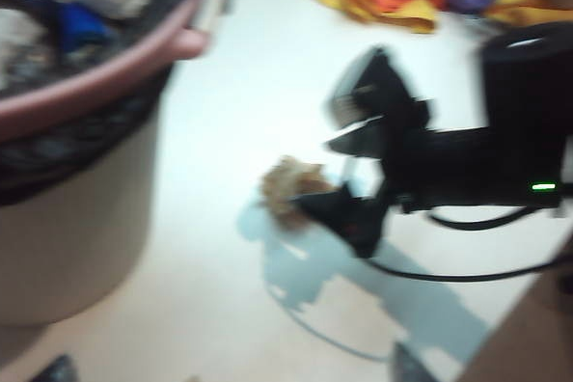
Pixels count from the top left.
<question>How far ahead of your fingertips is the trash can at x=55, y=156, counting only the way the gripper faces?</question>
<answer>about 0.086 metres</answer>
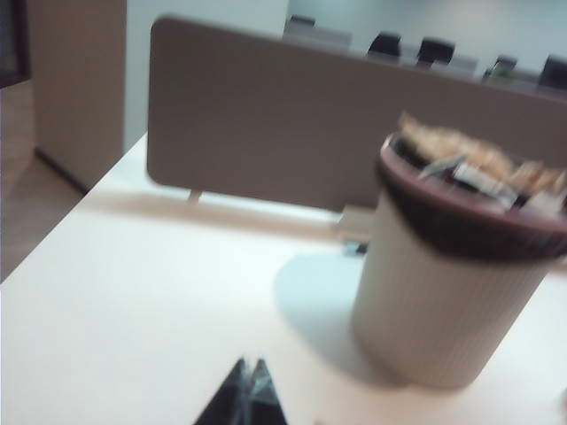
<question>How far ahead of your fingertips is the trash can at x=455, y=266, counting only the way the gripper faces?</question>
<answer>about 0.287 metres</answer>
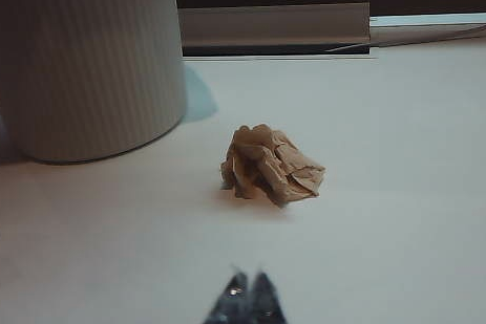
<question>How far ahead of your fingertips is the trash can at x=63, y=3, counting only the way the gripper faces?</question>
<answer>about 0.322 metres</answer>
